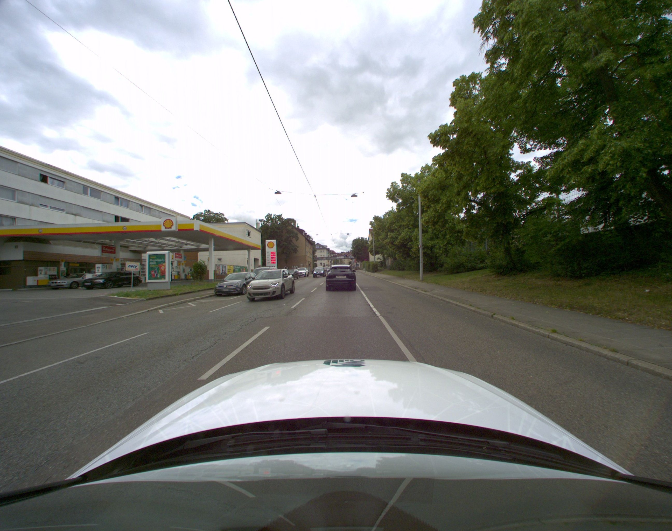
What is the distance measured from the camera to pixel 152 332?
258 inches

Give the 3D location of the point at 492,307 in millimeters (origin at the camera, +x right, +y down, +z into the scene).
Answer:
(4788, 1370, 7944)

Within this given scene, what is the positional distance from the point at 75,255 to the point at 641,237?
43733mm

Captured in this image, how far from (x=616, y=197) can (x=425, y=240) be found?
16.2 m

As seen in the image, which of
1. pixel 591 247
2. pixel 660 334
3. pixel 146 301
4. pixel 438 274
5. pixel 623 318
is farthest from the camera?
pixel 438 274

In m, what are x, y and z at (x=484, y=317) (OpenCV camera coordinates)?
(4.14, 1.51, 7.23)

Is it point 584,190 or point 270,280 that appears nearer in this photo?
point 584,190

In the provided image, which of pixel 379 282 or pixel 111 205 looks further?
pixel 111 205

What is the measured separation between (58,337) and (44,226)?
23.9m

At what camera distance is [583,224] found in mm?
8741

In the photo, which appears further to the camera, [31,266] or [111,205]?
[111,205]

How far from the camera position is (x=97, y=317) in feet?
30.8

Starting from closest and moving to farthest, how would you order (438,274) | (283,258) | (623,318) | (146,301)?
(623,318) → (146,301) → (438,274) → (283,258)

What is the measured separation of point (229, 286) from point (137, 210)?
3458cm

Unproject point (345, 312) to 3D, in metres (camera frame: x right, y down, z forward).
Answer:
(0.18, 1.61, 8.42)

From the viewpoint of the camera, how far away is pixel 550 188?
30.6ft

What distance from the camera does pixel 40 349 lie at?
562 cm

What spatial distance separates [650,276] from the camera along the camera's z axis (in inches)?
319

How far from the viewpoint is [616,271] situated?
9171 millimetres

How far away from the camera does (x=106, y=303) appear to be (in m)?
11.9

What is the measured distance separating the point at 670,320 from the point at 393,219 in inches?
898

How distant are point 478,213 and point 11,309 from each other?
22.4m

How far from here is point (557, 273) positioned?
436 inches
